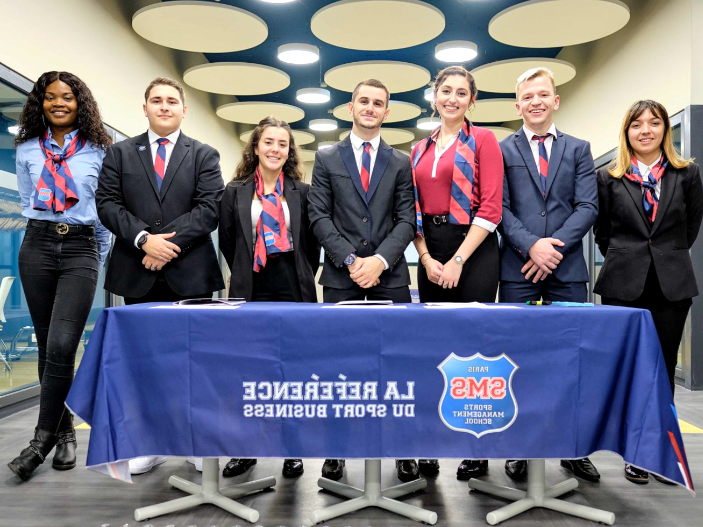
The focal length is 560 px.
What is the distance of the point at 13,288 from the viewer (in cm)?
381

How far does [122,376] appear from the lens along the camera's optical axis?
1.81m

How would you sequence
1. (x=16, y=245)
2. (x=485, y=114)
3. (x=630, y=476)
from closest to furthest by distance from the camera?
(x=630, y=476) → (x=16, y=245) → (x=485, y=114)

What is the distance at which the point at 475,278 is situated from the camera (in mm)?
2357

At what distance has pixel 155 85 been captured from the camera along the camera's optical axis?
2.49 metres

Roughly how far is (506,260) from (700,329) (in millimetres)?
2878

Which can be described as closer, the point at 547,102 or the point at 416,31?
the point at 547,102

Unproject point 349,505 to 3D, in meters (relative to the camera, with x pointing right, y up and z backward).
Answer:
(-0.01, -0.86, -1.98)

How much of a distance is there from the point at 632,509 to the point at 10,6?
4.62 metres

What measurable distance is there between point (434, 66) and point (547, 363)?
7241 millimetres

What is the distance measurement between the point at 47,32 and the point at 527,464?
4.52m

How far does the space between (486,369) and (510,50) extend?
23.2ft

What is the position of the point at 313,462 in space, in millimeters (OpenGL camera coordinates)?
(-181, -938, -2626)

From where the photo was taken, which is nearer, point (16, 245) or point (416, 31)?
point (16, 245)

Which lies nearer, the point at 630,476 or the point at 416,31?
the point at 630,476

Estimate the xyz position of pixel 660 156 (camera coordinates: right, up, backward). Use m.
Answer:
(1.43, 0.49, -2.54)

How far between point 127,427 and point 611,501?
5.89ft

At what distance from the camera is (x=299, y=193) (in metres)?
2.64

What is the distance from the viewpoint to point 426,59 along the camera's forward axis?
7938 mm

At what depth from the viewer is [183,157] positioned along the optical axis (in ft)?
8.18

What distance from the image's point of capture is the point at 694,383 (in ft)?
14.3

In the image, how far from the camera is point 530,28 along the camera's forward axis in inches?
213

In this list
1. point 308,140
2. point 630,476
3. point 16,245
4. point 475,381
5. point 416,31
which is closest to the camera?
point 475,381
